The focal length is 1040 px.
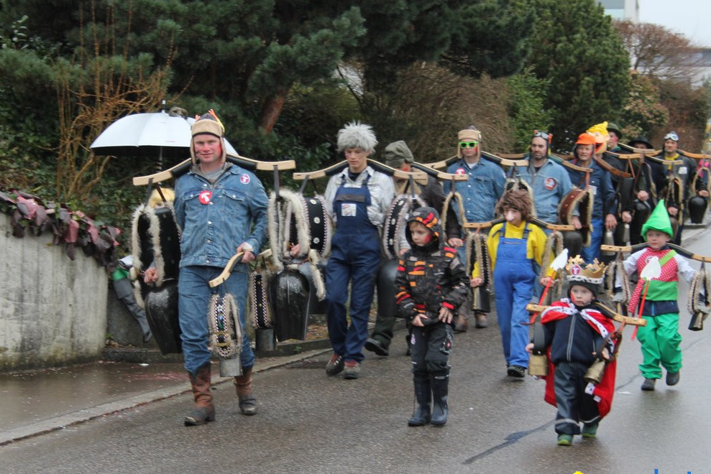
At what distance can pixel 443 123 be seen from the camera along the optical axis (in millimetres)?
17822

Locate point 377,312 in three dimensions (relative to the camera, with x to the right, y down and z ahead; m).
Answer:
(0.20, 0.69, 9.45)

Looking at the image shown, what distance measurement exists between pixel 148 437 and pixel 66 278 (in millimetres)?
2949

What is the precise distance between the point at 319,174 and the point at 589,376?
3.08m

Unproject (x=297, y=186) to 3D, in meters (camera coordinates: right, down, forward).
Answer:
(-0.85, -0.74, 15.15)

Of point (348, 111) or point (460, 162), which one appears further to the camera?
point (348, 111)

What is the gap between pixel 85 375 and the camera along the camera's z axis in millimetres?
9160

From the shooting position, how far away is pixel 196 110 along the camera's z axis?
1208cm

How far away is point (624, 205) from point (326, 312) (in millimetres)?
6528

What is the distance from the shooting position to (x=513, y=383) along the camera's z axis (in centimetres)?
870

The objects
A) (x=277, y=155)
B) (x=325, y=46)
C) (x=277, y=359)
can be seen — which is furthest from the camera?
(x=277, y=155)

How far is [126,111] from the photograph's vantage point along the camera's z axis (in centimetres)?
1206

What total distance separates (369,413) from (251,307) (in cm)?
121

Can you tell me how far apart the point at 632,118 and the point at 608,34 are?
8.91 m

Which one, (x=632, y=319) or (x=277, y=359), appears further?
(x=277, y=359)

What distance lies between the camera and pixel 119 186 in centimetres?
1266

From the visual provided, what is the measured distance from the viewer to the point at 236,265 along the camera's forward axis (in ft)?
24.3

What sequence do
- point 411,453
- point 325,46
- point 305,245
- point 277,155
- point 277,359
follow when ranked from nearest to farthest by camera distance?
point 411,453 → point 305,245 → point 277,359 → point 325,46 → point 277,155

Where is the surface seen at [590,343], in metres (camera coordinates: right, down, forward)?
(1.57, 0.71, 6.90)

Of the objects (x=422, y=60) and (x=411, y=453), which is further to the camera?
(x=422, y=60)

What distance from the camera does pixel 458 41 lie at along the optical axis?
15.3 meters

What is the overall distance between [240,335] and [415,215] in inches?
59.0

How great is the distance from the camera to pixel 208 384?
7434 mm
